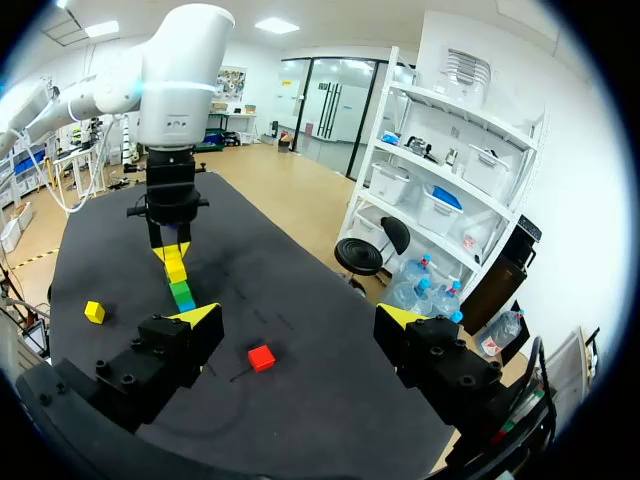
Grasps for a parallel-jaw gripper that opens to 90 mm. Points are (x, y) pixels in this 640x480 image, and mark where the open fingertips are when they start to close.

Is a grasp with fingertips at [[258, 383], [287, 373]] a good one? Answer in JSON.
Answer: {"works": false, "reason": "misses"}

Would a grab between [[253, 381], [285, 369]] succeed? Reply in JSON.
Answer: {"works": false, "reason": "slips"}

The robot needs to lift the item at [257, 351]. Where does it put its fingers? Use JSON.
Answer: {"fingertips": [[245, 367], [275, 355]]}

